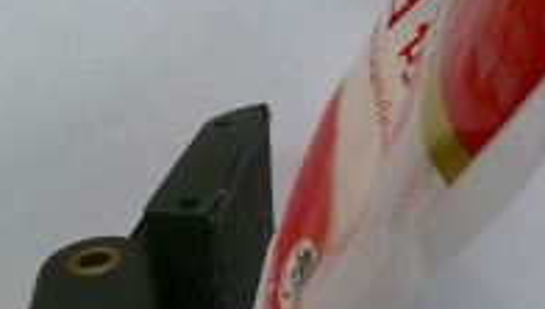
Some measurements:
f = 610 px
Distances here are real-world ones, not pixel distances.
the point at (446,290) → the point at (54,173) length	150 millimetres
closer: the point at (468,143) or the point at (254,132)	The point at (468,143)
estimated depth of the point at (54,173)	232 millimetres
lens-to-point at (360,157) distance	155 millimetres
